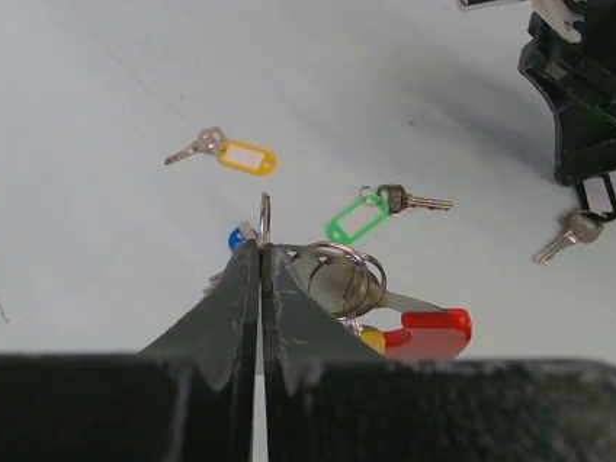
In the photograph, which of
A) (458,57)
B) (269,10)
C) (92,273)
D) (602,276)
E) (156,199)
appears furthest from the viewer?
(269,10)

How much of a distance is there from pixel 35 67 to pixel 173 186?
0.699ft

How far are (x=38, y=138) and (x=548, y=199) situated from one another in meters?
0.408

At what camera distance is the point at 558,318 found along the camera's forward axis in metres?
0.363

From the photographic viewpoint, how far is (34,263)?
41.0cm

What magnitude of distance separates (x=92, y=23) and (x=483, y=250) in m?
0.421

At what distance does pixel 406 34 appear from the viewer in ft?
1.602

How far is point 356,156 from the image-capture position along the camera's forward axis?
0.432m

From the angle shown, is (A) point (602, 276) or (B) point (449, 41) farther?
(B) point (449, 41)

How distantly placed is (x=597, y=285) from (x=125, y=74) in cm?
40.9

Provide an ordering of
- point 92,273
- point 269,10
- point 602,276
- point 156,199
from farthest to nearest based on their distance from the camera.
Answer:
point 269,10
point 156,199
point 92,273
point 602,276

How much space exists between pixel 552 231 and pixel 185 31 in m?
0.360

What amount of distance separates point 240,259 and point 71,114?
0.411 metres

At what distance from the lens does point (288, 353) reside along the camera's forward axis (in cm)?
8.1

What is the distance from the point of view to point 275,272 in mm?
122

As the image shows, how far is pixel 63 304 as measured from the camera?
39.3cm

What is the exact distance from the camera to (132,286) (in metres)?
0.396

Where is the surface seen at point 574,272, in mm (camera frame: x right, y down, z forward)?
(169, 26, 376)

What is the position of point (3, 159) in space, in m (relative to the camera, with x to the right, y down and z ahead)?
(-0.260, -0.061, 0.462)

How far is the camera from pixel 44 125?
47.6 cm

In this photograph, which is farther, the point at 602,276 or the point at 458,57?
the point at 458,57

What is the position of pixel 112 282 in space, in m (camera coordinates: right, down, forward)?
(-0.139, 0.037, 0.398)
